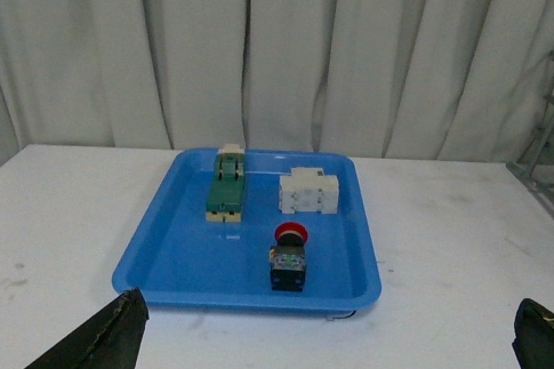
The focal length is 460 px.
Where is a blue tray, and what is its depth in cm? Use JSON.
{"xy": [186, 261], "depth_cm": 51.4}
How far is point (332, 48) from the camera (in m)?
0.641
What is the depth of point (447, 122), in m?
0.714
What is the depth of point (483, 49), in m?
0.632
